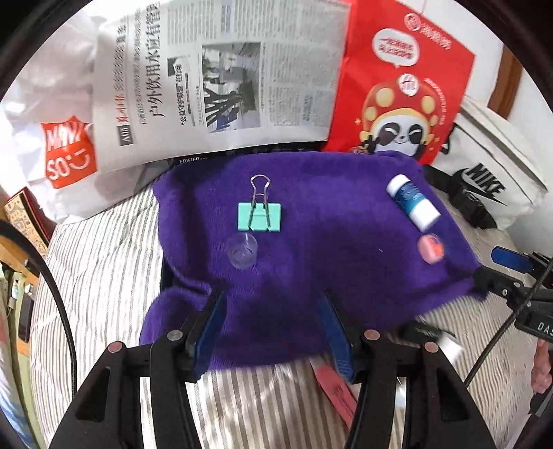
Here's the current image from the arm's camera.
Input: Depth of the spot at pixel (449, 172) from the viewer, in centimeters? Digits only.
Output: 27.8
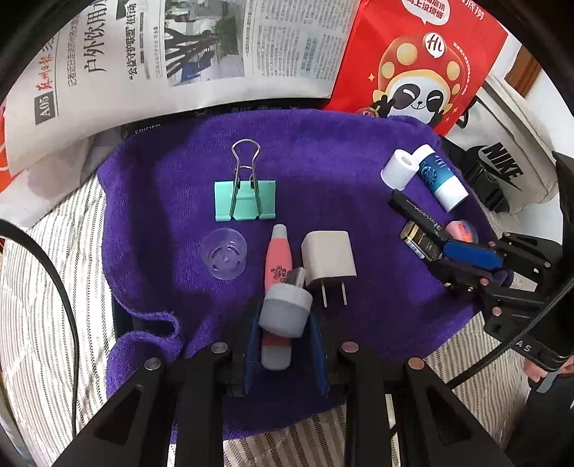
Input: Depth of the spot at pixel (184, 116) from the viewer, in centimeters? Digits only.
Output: 14.1
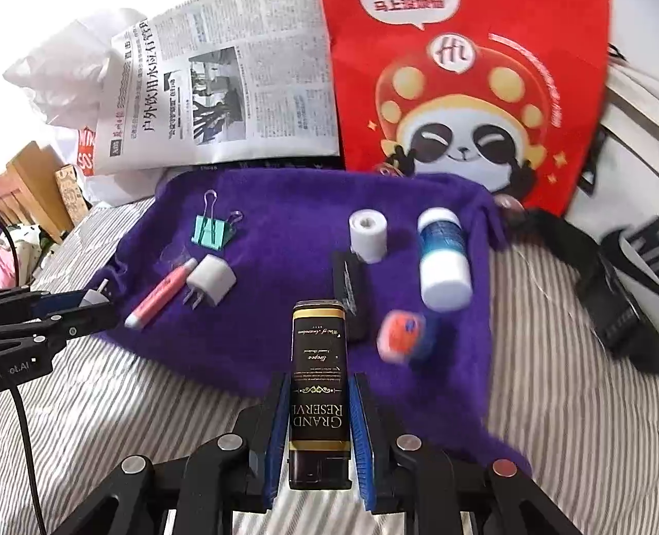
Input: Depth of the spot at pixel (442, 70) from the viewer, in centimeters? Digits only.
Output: 20.2
